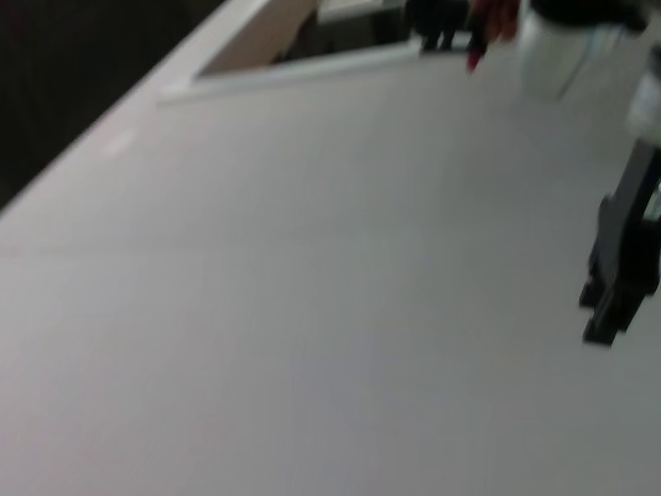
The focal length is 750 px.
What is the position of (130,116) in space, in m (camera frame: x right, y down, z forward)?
(-0.282, -0.185, 1.081)

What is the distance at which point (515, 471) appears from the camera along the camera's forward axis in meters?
0.459

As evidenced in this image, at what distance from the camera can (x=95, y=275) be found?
0.788 meters

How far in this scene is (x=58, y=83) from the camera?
2.514 metres

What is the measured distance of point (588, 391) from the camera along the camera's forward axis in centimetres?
48.6

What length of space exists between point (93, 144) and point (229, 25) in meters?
0.320

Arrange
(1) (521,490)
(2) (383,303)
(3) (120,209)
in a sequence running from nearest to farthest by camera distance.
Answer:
(1) (521,490), (2) (383,303), (3) (120,209)

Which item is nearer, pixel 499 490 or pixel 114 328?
pixel 499 490

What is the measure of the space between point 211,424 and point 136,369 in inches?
4.48

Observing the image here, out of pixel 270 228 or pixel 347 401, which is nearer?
pixel 347 401

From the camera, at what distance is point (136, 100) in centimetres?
112.0

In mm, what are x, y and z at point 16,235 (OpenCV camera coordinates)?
(-374, -15, 917)

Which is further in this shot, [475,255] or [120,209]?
[120,209]

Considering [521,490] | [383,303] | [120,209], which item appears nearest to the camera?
[521,490]

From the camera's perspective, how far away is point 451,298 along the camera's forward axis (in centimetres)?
59.1

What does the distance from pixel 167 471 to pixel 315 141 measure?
431 mm

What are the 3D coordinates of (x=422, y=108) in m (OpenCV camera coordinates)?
(0.102, -0.156, 0.839)

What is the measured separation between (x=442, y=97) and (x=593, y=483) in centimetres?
51.1

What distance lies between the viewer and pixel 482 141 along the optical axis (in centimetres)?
75.1

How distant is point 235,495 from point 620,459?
249 mm

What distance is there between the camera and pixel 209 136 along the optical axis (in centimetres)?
95.1

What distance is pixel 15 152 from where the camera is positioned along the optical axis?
7.917 ft

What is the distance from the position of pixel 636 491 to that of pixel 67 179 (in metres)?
0.796
